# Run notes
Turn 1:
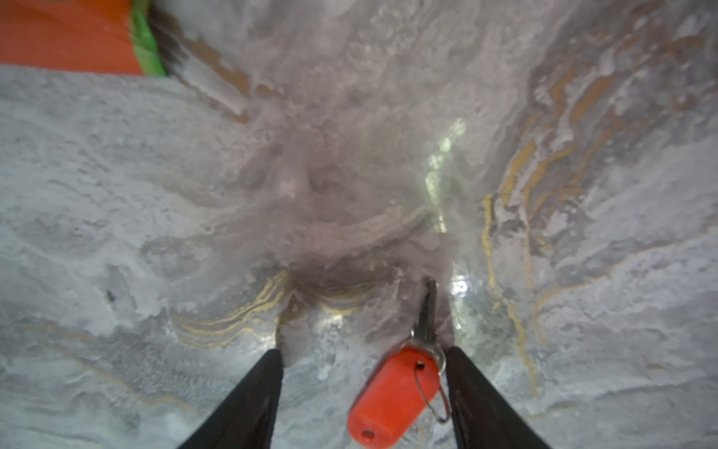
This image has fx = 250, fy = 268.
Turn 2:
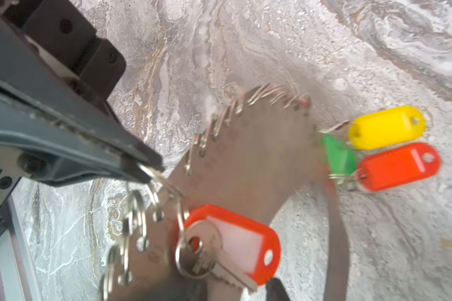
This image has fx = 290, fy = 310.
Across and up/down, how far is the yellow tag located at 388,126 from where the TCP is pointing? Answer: right by 0.100 meters, up by 0.007 meters
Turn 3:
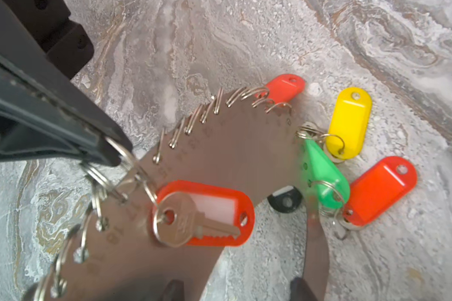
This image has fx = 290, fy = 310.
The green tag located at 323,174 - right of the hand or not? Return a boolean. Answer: true
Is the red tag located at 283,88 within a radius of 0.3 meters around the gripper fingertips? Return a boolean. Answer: true
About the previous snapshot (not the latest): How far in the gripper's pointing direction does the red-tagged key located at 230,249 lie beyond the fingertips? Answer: 0.009 meters
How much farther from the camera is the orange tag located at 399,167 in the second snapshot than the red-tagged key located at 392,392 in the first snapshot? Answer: 0.082 meters
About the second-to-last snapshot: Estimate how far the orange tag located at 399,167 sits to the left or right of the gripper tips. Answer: right by 0.103 meters
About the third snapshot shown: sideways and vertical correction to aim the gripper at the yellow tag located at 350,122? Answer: right by 0.076 meters, up by 0.008 meters
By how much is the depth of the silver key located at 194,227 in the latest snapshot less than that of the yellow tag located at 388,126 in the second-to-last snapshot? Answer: 0.078 meters
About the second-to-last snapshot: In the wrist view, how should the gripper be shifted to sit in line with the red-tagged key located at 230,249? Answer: left by 0.000 meters, up by 0.010 meters
